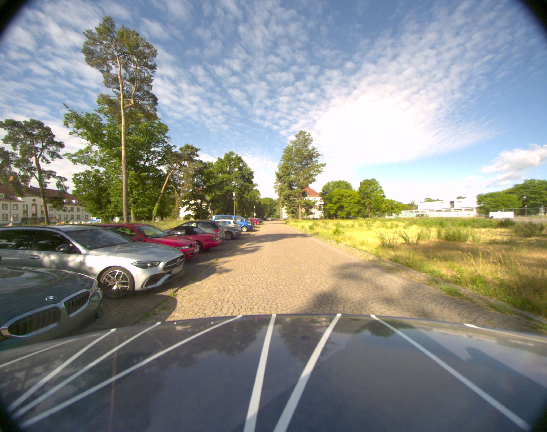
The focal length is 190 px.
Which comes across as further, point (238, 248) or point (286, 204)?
point (286, 204)

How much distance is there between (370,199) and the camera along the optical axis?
51.0 metres

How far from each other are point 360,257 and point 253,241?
743cm

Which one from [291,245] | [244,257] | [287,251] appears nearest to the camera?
[244,257]

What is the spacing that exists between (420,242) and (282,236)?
9.67 meters

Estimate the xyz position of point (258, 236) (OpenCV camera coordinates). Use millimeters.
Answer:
(-1381, 1643, 16709)

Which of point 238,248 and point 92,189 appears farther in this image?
point 92,189

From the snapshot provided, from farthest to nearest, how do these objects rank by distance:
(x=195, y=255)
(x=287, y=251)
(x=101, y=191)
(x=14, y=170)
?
(x=101, y=191), (x=14, y=170), (x=287, y=251), (x=195, y=255)

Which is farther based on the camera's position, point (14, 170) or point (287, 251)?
point (14, 170)

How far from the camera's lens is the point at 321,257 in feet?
25.3

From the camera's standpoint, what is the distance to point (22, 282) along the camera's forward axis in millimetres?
2539

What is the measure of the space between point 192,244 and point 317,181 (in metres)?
56.8

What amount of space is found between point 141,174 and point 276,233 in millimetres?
36886

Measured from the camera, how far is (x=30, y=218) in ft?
252

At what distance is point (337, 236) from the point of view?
13.3 meters

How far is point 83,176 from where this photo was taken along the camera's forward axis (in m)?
57.8

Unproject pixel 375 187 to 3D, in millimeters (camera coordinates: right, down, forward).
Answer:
(26381, -8052, 50243)

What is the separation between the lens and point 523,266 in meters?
5.70

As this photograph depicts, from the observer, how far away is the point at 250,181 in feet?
252

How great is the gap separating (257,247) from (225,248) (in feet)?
6.00

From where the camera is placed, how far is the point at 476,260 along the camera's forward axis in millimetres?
6647

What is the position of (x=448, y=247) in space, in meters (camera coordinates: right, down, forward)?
(8.02, 1.36, 8.84)

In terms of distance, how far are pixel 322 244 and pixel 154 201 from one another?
45.3m
